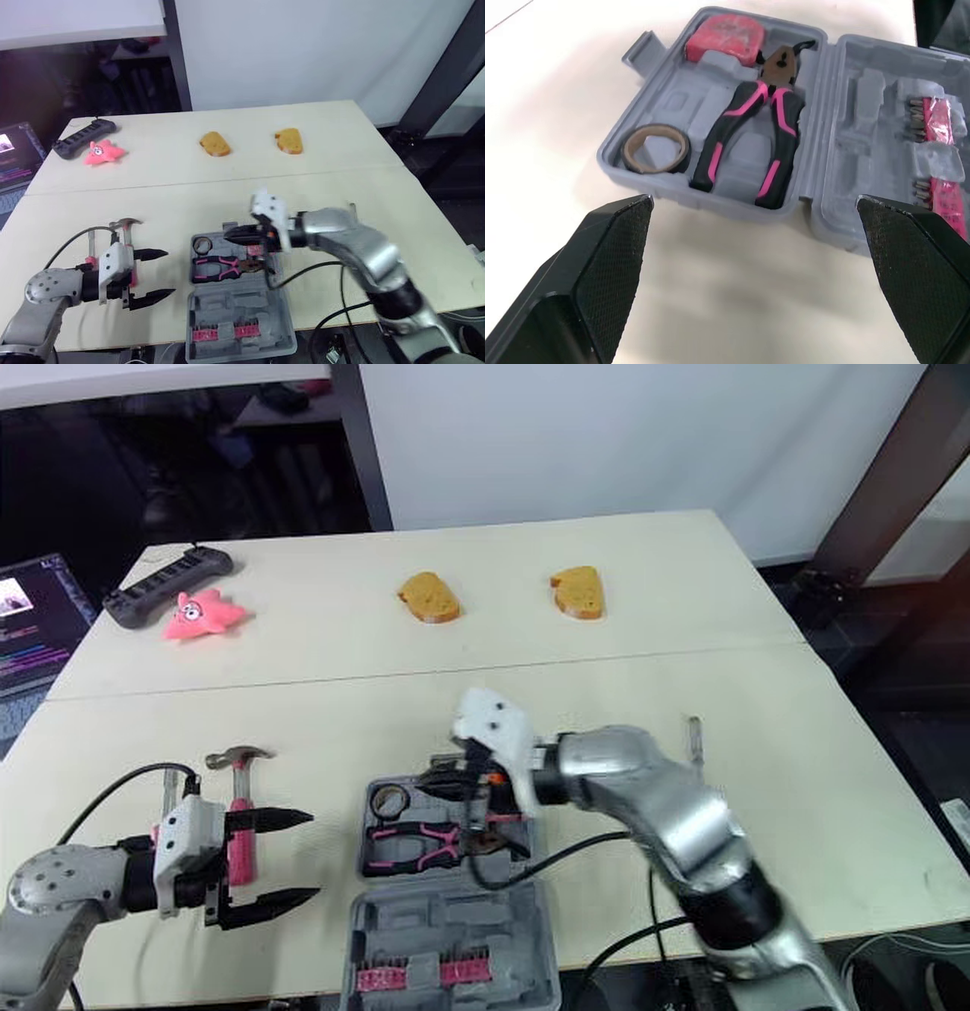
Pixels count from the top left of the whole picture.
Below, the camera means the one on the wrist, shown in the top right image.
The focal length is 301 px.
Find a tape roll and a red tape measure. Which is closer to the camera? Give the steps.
Tape roll: at (658, 148), depth: about 19.1 cm
Red tape measure: at (726, 46), depth: about 23.8 cm
Depths: 19.1 < 23.8
Answer: tape roll
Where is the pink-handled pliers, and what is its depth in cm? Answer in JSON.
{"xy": [786, 125], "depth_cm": 19.8}
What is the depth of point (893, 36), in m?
0.314
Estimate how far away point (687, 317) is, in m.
0.156
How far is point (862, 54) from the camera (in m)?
0.255
